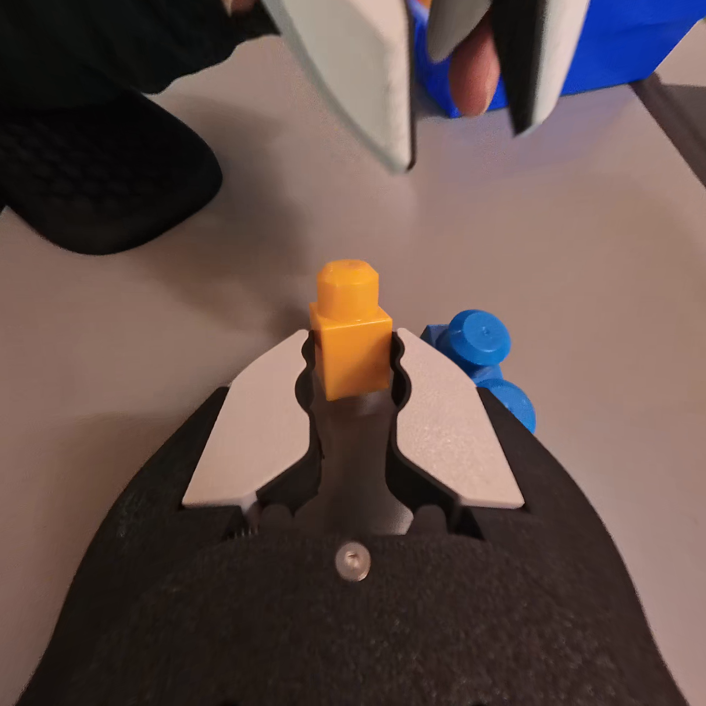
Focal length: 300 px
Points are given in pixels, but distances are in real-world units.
- Measure the spot at pixel column 273, row 183 to the spot at pixel column 653, row 295, straight line. A rough figure will do.
- 0.29 metres
- What's the range from the camera to the spot at pixel column 665, row 456? A rough figure will do.
- 0.17 metres
- How far into the scene is the spot at pixel column 282, row 361, counting from the camera? A rough figure will do.
- 0.10 metres
- Determine whether the spot at pixel column 273, row 183 is located at a distance greater than 0.11 metres from the camera. Return a boolean.
- true
- distance from camera to the spot at pixel column 653, row 295? A rough figure will do.
- 0.21 metres
- What distance separates the spot at pixel column 634, row 227 from the spot at pixel column 665, row 456? A rough figure will do.
- 0.18 metres
- Need depth of the spot at pixel column 676, row 351 from the camera. A rough figure will do.
- 0.19 metres
